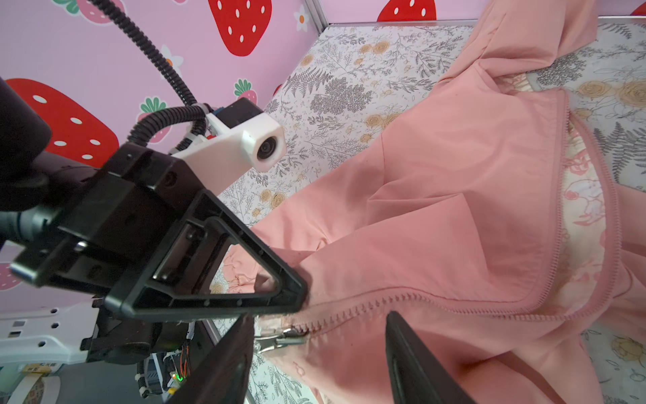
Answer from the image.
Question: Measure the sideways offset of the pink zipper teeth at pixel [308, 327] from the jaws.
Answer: Left: 0.4 cm.

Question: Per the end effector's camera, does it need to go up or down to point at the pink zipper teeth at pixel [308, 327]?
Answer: Down.

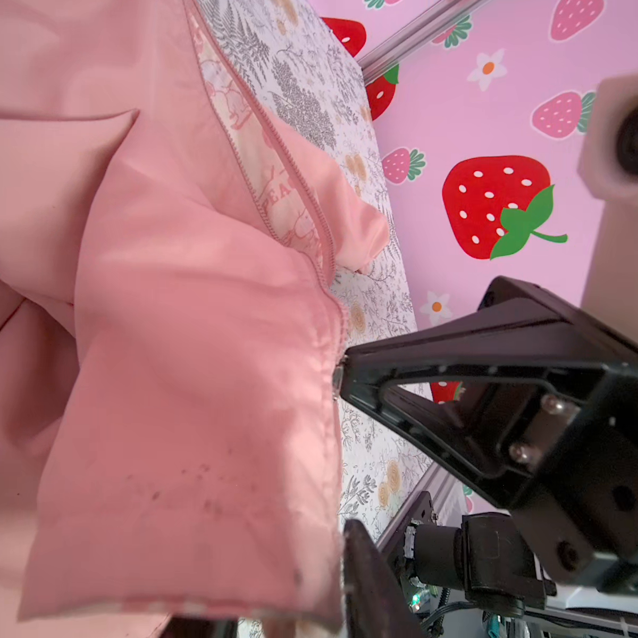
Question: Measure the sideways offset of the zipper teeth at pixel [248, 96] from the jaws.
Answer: Left: 3.4 cm.

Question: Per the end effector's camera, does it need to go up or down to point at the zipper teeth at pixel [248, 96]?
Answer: Up.

